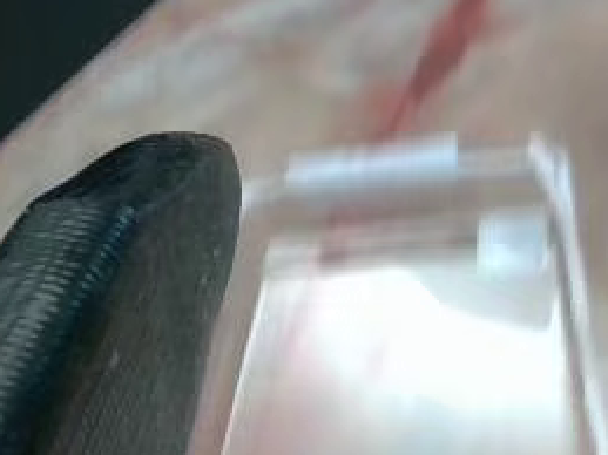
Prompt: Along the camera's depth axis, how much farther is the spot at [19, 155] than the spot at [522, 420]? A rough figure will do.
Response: 139 mm.

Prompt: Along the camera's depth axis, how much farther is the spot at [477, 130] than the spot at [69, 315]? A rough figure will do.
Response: 227 mm.

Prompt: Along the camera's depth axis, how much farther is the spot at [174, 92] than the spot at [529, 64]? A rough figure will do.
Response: 48 mm.

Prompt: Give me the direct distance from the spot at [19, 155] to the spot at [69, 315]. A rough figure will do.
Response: 301 mm.

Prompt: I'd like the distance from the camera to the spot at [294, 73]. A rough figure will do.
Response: 350 mm.

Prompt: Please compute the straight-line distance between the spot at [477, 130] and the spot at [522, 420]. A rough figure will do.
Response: 108 mm.

